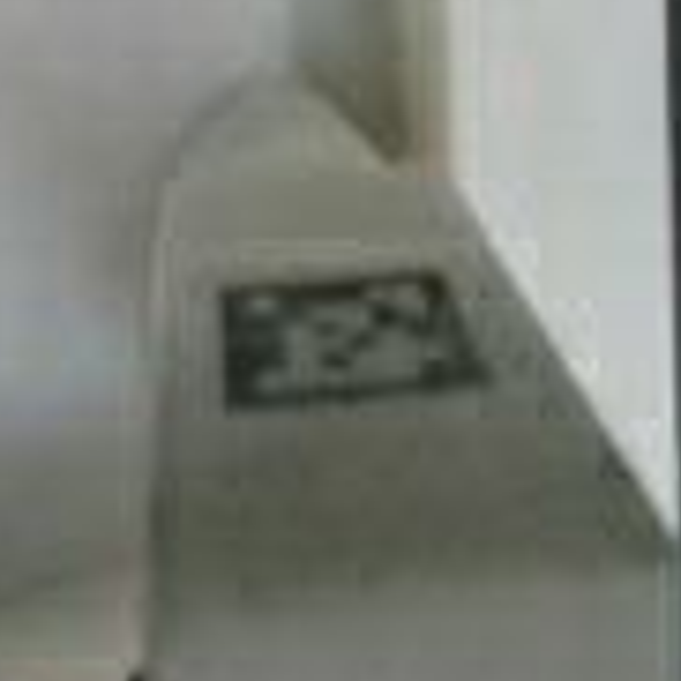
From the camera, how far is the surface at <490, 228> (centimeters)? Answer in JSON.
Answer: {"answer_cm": 13.8}
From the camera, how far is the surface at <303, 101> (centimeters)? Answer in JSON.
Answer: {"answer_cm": 15.6}
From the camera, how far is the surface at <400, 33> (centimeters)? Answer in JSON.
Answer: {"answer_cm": 15.9}
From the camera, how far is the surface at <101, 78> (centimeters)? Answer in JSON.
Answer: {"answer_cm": 15.3}
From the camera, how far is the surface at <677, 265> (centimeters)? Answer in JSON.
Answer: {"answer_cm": 17.4}
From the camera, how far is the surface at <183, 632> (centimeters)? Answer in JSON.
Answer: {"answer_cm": 6.4}
